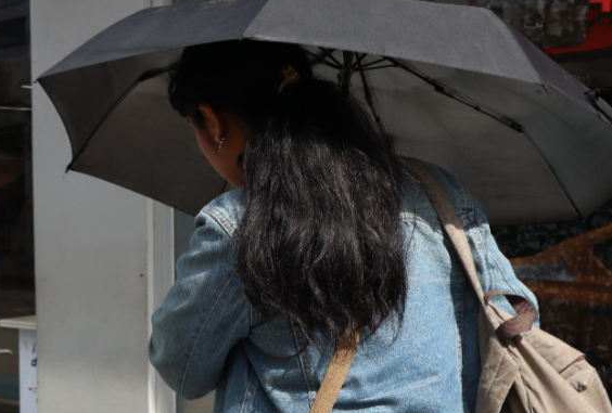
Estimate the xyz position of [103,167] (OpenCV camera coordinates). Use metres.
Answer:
(-0.48, -0.09, 2.59)

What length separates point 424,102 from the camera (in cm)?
230

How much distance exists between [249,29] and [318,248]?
14.2 inches

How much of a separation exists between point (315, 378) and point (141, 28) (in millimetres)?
804

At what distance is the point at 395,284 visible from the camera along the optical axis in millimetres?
1669

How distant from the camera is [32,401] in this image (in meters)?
4.91

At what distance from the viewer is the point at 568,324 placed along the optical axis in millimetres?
3486

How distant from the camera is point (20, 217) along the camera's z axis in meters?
6.67

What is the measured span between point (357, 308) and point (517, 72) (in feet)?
1.63

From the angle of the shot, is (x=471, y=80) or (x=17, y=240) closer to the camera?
(x=471, y=80)

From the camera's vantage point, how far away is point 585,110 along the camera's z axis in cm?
203

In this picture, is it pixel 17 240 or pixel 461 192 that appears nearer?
pixel 461 192

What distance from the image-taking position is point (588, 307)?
3.46m

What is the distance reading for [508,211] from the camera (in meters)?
2.42

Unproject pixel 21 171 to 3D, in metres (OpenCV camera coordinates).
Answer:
(-1.73, -0.21, 6.68)

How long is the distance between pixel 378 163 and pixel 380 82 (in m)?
0.60

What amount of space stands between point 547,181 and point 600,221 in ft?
3.81

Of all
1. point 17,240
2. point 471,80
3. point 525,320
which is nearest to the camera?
point 525,320

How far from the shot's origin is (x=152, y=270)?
12.3ft

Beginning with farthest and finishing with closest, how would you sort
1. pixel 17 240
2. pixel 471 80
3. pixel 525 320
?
pixel 17 240 → pixel 471 80 → pixel 525 320

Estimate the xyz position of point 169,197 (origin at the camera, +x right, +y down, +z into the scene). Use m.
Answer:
(-0.32, -0.02, 2.60)

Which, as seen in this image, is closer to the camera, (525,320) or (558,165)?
(525,320)

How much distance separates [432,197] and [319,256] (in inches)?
10.7
